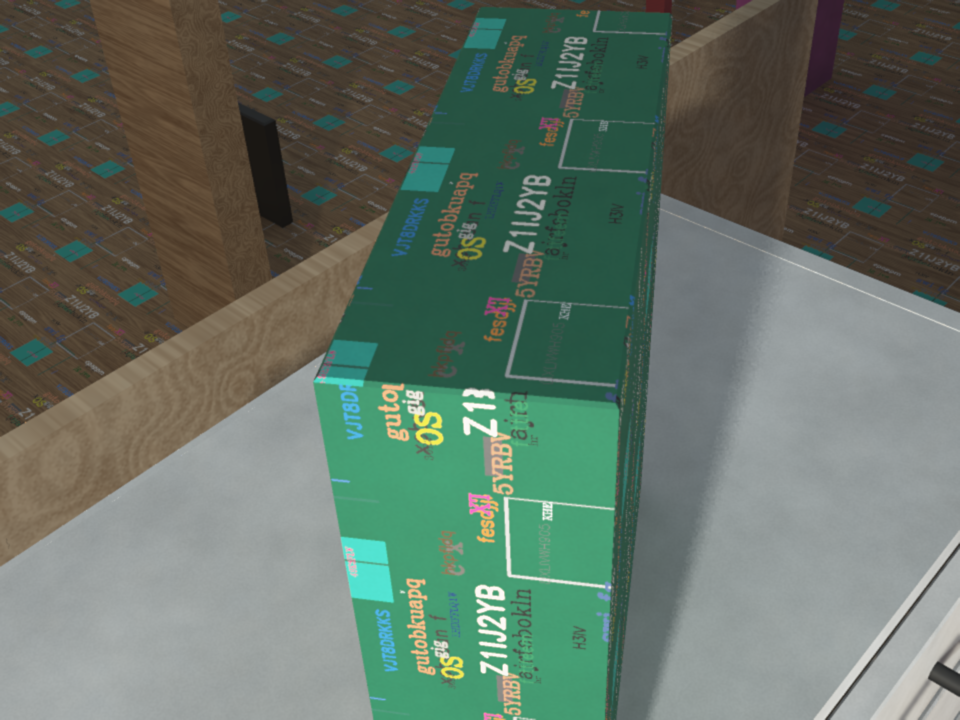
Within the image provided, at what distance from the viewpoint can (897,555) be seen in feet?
1.385

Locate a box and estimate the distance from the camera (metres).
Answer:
(505, 376), 0.211 metres

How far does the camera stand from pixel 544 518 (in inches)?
8.88

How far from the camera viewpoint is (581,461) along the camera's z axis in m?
0.214

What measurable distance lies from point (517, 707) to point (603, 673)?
26 millimetres

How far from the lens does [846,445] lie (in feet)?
1.532

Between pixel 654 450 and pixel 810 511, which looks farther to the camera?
pixel 654 450

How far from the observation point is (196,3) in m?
1.894

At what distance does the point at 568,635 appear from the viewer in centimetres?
24.8

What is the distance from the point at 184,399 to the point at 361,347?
0.546 meters

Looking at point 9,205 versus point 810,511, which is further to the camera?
point 9,205

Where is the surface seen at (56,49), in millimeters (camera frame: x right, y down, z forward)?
(-1319, -967, 3597)

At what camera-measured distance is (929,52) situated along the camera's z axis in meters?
3.325

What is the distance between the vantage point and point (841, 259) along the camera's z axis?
2.563 metres

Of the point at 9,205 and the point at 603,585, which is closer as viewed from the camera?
the point at 603,585

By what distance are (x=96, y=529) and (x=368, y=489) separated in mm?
257

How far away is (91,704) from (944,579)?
1.012 ft

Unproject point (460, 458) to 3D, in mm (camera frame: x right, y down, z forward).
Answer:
(-4, 19, 219)
